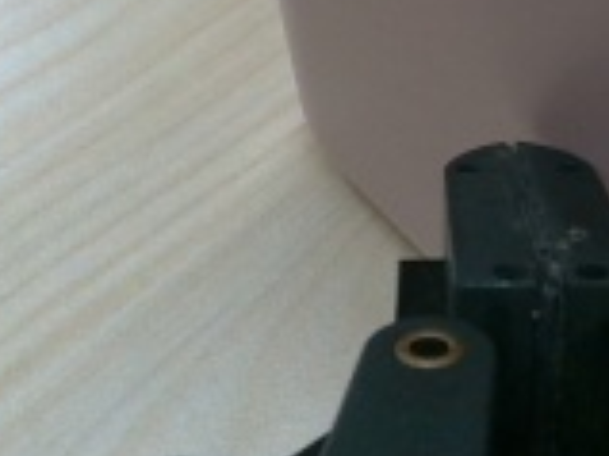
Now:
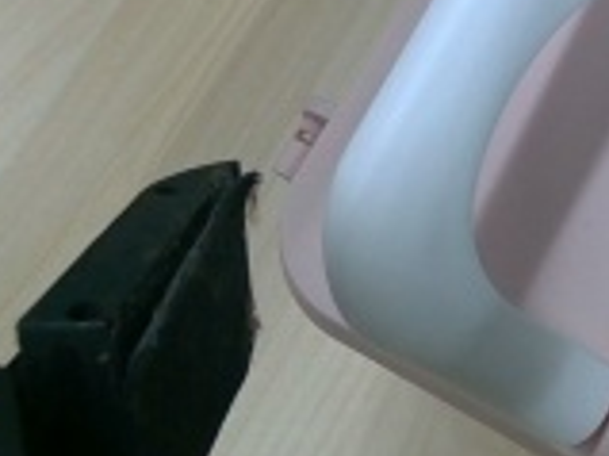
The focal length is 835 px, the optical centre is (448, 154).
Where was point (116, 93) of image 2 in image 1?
out of view
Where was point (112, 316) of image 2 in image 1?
on the gripper
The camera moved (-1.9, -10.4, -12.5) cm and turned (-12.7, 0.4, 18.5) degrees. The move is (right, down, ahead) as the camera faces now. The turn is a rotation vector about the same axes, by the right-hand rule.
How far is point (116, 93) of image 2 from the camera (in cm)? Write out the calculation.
Match in image 1: out of view, so can't triangulate
Depth by eye ≈ 35.6 cm
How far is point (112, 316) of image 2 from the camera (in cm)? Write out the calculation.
Match in image 1: it moves with the camera, so can't triangulate
Depth by eye ≈ 6.8 cm
